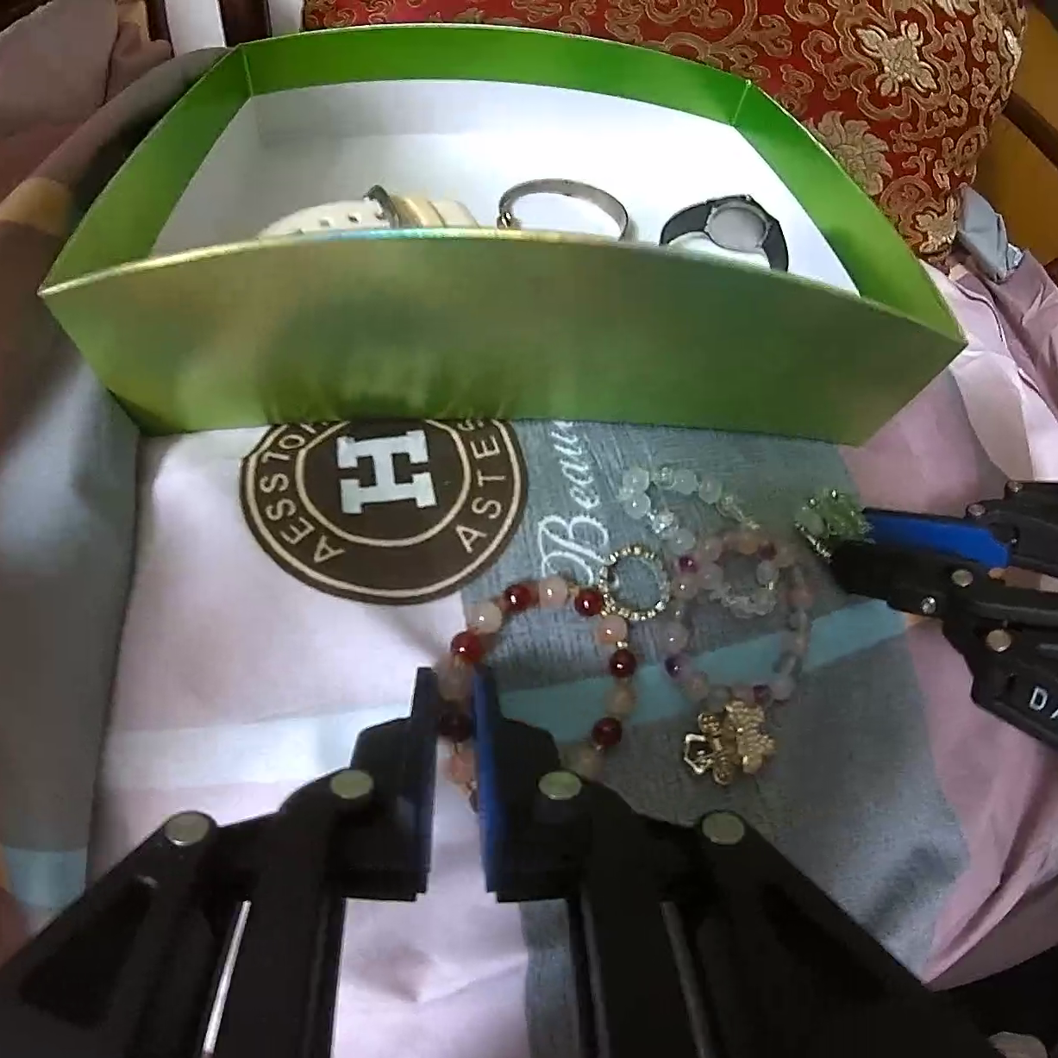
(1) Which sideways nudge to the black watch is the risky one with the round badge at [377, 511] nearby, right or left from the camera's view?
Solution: left
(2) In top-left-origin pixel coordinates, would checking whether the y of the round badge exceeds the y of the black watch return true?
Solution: yes
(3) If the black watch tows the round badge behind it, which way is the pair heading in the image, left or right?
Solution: right
